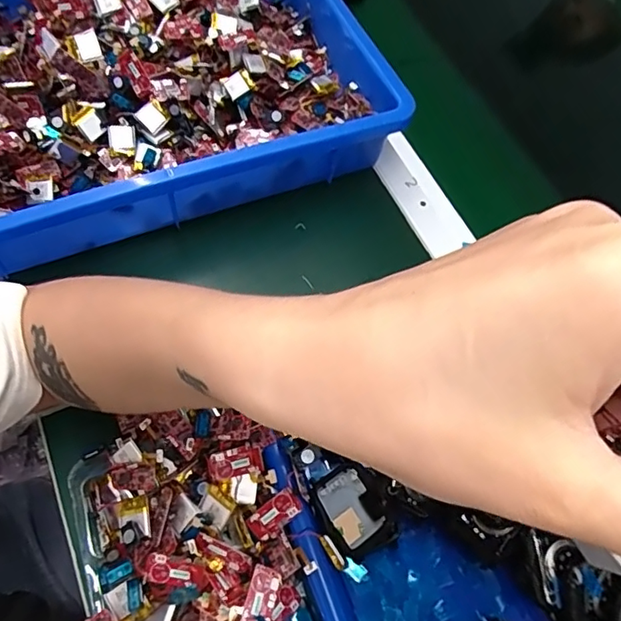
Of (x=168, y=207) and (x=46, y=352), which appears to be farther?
(x=168, y=207)

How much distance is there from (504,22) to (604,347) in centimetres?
154.0

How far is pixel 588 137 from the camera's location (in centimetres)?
163.7

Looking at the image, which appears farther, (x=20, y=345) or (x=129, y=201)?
(x=129, y=201)

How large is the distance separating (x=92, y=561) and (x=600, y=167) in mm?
1807

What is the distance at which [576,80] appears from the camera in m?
1.513

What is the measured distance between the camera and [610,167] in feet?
5.543

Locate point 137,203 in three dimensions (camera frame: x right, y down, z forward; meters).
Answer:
(-0.117, -0.070, 0.351)

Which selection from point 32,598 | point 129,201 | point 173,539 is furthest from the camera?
point 32,598

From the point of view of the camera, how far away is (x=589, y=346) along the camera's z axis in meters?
0.109

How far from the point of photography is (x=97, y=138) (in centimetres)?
39.4

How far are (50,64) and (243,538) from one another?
344 mm

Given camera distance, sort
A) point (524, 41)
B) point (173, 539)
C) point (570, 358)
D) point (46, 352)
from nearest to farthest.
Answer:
point (570, 358) < point (46, 352) < point (173, 539) < point (524, 41)

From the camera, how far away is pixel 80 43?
401 millimetres

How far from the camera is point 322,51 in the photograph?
1.563 feet

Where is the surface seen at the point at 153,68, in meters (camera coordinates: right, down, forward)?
(-0.116, -0.175, 0.390)

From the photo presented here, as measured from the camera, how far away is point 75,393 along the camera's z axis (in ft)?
0.807

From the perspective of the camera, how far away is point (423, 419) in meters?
0.118

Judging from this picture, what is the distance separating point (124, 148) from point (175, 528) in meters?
0.275

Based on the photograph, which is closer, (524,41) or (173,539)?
(173,539)

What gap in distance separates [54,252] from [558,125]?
1620 millimetres

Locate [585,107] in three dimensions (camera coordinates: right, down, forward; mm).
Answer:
(739, -548, 1572)

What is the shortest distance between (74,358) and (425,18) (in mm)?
1415
